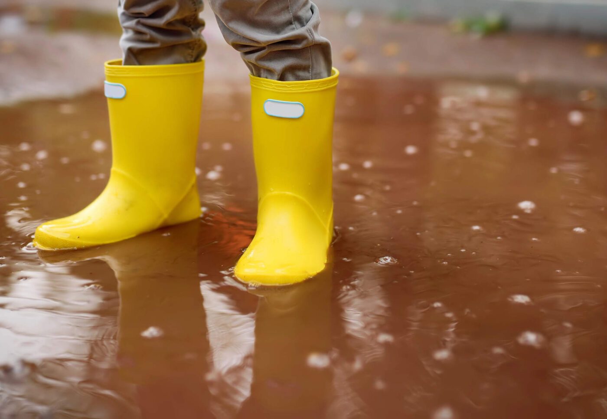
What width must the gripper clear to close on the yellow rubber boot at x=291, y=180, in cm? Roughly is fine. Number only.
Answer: 8
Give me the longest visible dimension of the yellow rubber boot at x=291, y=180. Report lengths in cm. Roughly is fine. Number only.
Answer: 22
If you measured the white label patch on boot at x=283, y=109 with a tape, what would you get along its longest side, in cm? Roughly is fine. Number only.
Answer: 4
